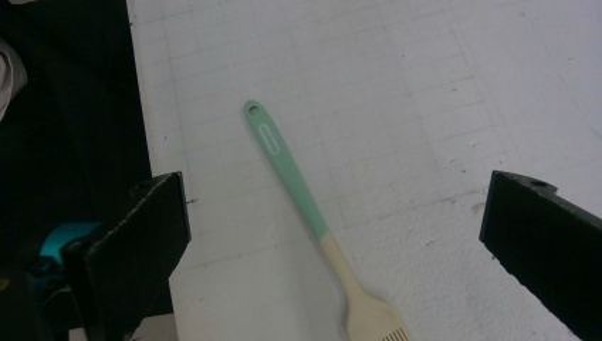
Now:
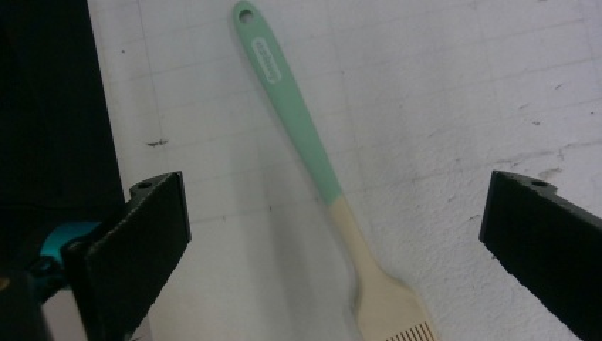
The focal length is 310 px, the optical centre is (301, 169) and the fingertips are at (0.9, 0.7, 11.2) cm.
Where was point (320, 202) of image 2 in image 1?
[313, 239]
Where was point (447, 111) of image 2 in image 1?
[400, 166]
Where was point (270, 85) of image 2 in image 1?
[272, 156]
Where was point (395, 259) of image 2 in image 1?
[373, 280]
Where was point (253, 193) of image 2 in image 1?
[262, 235]
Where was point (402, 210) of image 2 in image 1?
[375, 241]
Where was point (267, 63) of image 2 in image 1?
[269, 140]
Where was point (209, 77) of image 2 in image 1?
[227, 152]
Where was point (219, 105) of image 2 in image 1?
[235, 172]
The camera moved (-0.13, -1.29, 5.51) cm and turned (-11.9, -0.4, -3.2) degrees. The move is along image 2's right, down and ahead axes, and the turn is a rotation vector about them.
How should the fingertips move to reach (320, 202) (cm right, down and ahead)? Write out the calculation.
In image 1: (313, 239)
Lens distortion: small
With the camera's turn undone = (313, 239) rotated by (11.9, 0.4, 3.2) degrees = (313, 174)
Disparity in y = 174 − 202 = -28 px
Pixels from centre = 174 − 169 = 5 px
Depth = (focal length × move down − pixels from centre × move ahead) ÷ disparity = (310 × (-1.29) − 5 × 5.51) ÷ (-28) = (-399.9 − 27.55) ÷ (-28) = -427.45 ÷ (-28) = 15.3 cm
Right of the camera = (x − centre x) × depth ÷ focal length = (320 − 301) × 15.3 ÷ 310 = 0.9 cm
Down from the camera = (y − centre y) × depth ÷ focal length = (202 − 169) × 15.3 ÷ 310 = 1.6 cm
Offset = (right, down, depth) − fingertips = (0.9, 1.6, 15.3) − (0.9, 0.7, 11.2) = (0.0, 0.9, 4.1) cm
Between the fingers? no
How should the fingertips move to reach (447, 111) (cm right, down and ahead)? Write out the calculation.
In image 1: (400, 166)
Lens distortion: small
With the camera's turn undone = (400, 166) rotated by (11.9, 0.4, 3.2) degrees = (406, 106)
Disparity in x = 406 − 447 = -41 px
Pixels from centre = 406 − 301 = 105 px
Depth = (focal length × move right − pixels from centre × move ahead) ÷ disparity = (310 × (-0.13) − 105 × 5.51) ÷ (-41) = (-40.3 − 578.55) ÷ (-41) = -618.85 ÷ (-41) = 15.1 cm
Right of the camera = (x − centre x) × depth ÷ focal length = (447 − 301) × 15.1 ÷ 310 = 7.1 cm
Down from the camera = (y − centre y) × depth ÷ focal length = (111 − 169) × 15.1 ÷ 310 = -2.8 cm
Offset = (right, down, depth) − fingertips = (7.1, -2.8, 15.1) − (0.9, 0.7, 11.2) = (6.2, -3.5, 3.9) cm
Between the fingers? no
